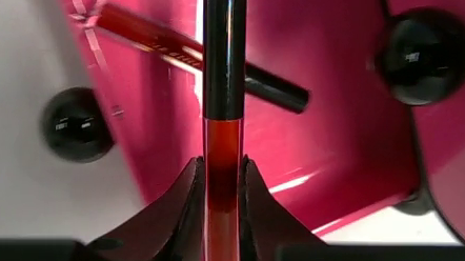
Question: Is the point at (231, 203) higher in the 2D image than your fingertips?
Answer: No.

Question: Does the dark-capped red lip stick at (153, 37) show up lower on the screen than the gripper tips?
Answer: No.

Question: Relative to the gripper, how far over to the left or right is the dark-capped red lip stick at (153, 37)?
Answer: Something like 1.2 in left.

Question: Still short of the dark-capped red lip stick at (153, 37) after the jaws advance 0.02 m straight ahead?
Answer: yes

